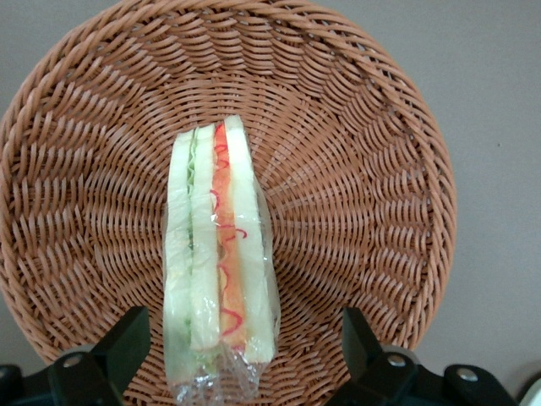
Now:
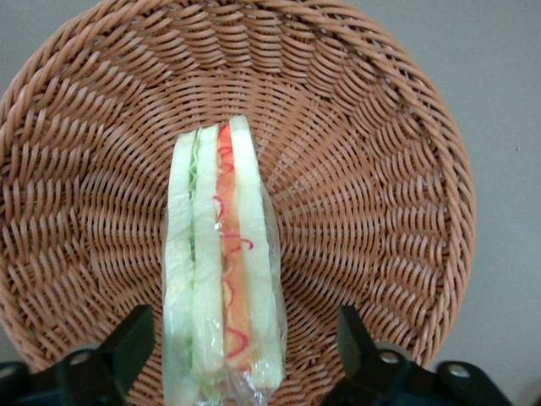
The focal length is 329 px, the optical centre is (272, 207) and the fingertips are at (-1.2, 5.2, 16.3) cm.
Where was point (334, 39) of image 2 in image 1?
[321, 43]
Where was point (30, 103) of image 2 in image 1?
[38, 106]
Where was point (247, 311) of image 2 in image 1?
[241, 293]
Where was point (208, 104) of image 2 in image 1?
[204, 105]
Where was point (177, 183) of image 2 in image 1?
[175, 179]
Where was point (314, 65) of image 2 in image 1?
[304, 67]
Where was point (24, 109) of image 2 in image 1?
[33, 111]
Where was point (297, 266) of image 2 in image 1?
[290, 258]
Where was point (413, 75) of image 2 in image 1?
[396, 76]
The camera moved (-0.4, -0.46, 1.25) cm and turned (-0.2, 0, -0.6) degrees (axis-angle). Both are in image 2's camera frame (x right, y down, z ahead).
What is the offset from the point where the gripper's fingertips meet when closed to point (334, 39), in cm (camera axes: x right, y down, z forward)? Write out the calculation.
Same point in image 1: (321, 43)
Lens distortion: small
Without the rotation = (321, 43) rotated by (0.2, 0, 0.6) degrees = (323, 42)
Shift in x = 323 − 334 = -11 px
Pixels from centre = 323 − 272 = 51 px
Depth = (focal length × move right − pixels from centre × move ahead) ÷ shift = (329 × (-0.4) − 51 × 1.25) ÷ (-11) = (-131.6 − 63.75) ÷ (-11) = -195.35 ÷ (-11) = 17.8 cm
Right of the camera = (x − centre x) × depth ÷ focal length = (334 − 272) × 17.8 ÷ 329 = 3.4 cm
Down from the camera = (y − centre y) × depth ÷ focal length = (39 − 207) × 17.8 ÷ 329 = -9.1 cm
From the fingertips = (right, down, depth) − fingertips = (3.4, -9.1, 17.8) − (-1.2, 5.2, 16.3) = (4.6, -14.3, 1.5) cm
Would the fingertips close on that exact spot? no
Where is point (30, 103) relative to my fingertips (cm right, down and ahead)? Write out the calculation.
Same point in image 1: (38, 106)
Lens distortion: small
Without the rotation = (38, 106) rotated by (0.2, 0, 0.6) degrees = (39, 102)
Shift in x = 39 − 30 = 9 px, too small to triangulate
Estimated depth ≈ 18.2 cm
Right of the camera = (x − centre x) × depth ÷ focal length = (30 − 272) × 18.2 ÷ 329 = -13.4 cm
Down from the camera = (y − centre y) × depth ÷ focal length = (103 − 207) × 18.2 ÷ 329 = -5.8 cm
From the fingertips = (right, down, depth) − fingertips = (-13.4, -5.8, 18.2) − (-1.2, 5.2, 16.3) = (-12.2, -11.0, 1.9) cm
Would the fingertips close on that exact spot? no
